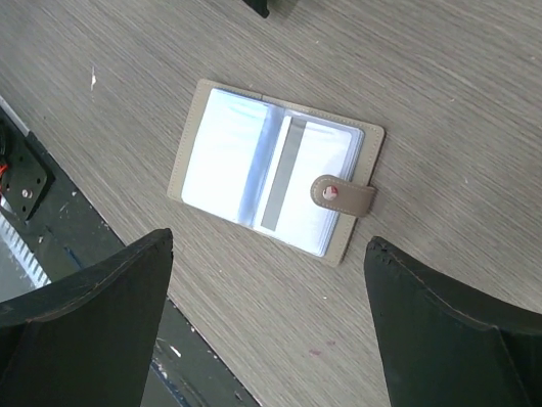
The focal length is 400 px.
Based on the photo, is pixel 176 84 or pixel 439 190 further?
pixel 176 84

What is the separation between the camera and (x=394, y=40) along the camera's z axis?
0.882ft

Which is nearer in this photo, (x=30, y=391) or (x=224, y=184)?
(x=30, y=391)

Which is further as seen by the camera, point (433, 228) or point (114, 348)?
point (433, 228)

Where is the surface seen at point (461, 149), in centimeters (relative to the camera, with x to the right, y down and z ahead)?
(12.1, -3.4, 25.2)

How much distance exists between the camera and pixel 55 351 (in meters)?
0.072

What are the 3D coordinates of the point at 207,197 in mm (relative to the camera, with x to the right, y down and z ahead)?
(-51, -5, 321)

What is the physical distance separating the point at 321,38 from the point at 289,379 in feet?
0.854

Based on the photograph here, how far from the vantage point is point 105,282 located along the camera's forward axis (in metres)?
0.094

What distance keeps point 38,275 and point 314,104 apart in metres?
0.360

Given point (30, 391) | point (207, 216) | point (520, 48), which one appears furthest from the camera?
point (207, 216)

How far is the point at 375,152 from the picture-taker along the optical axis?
0.899 feet

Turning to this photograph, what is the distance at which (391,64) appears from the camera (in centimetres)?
27.0

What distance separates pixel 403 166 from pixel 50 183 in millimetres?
367

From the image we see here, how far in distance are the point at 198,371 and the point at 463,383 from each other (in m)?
0.316

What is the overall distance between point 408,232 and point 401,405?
17.4cm

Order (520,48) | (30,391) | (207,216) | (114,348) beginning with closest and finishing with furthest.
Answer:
(30,391), (114,348), (520,48), (207,216)

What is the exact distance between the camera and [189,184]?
1.071 feet

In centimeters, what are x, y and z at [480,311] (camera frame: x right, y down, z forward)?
(4.1, 2.1, 7.8)

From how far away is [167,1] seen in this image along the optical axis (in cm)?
35.8

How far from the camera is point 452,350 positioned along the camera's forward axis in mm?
76

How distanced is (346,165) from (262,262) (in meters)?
0.103

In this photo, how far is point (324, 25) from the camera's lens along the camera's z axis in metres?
0.291
